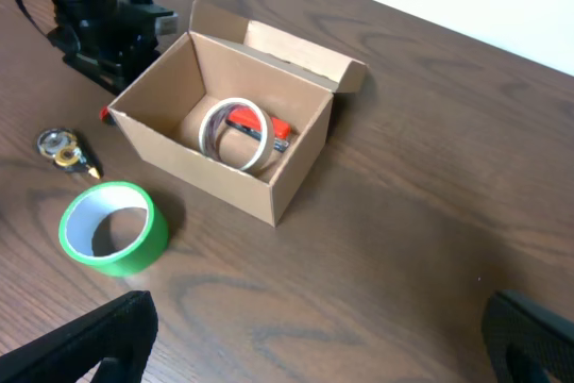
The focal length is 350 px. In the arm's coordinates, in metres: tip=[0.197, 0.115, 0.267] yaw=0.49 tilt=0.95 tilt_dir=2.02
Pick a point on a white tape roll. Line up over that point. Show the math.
White tape roll: at (221, 110)
Spot straight below the gripper: (300, 367)
Error right in the image ≈ -0.106 m
Error up in the image ≈ 0.274 m
Image right, in the arm's axes = (cos(yaw), sin(yaw)) = (cos(0.49), sin(0.49)) = (0.882, 0.471)
Image up, in the arm's axes = (-sin(yaw), cos(yaw)) = (-0.471, 0.882)
Move = error right × image right + error up × image up = -0.106 × (0.882, 0.471) + 0.274 × (-0.471, 0.882) = (-0.223, 0.192) m
New position = tip + move = (0.197, 0.115) + (-0.223, 0.192) = (-0.026, 0.307) m
Distance to move = √((-0.223)² + 0.192²) = 0.294 m
Already lined up (within 0.02 m)? 0.294 ≥ 0.02, so no
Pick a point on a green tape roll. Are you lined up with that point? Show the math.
Green tape roll: at (108, 197)
Spot straight below the gripper: (300, 367)
Error right in the image ≈ -0.212 m
Error up in the image ≈ 0.159 m
Image right, in the arm's axes = (cos(yaw), sin(yaw)) = (cos(0.49), sin(0.49)) = (0.882, 0.471)
Image up, in the arm's axes = (-sin(yaw), cos(yaw)) = (-0.471, 0.882)
Move = error right × image right + error up × image up = -0.212 × (0.882, 0.471) + 0.159 × (-0.471, 0.882) = (-0.262, 0.040) m
New position = tip + move = (0.197, 0.115) + (-0.262, 0.040) = (-0.065, 0.155) m
Distance to move = √((-0.262)² + 0.040²) = 0.265 m
Lined up (within 0.02 m)? 0.265 ≥ 0.02, so no
